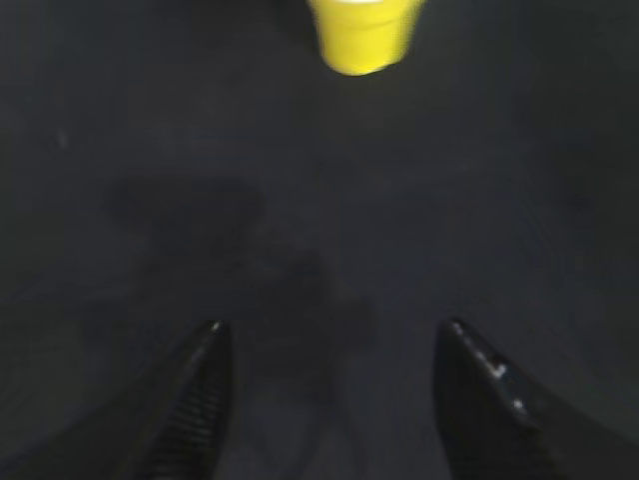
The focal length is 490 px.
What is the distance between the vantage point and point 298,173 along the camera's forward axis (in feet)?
0.97

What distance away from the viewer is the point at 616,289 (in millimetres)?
268

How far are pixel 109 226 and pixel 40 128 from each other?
0.08 m

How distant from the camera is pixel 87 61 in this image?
32.7 cm

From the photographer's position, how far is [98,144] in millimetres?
310

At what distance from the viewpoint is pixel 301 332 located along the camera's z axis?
27.0cm

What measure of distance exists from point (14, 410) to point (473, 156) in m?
0.29

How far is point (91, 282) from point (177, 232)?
56mm

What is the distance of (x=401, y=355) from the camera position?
0.866ft

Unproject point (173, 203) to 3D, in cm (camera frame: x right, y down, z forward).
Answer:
(-8.8, -1.2, 29.6)

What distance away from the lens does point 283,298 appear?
0.905 ft

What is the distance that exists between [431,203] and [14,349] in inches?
9.82

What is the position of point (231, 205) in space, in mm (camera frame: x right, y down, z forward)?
(-53, -11, 293)

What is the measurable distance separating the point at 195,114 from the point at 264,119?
1.74 inches

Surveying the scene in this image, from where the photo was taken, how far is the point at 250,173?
0.30m

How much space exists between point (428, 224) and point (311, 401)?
117mm

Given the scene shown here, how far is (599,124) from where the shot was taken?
0.966 feet

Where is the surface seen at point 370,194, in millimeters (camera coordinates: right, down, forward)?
(30, -17, 290)
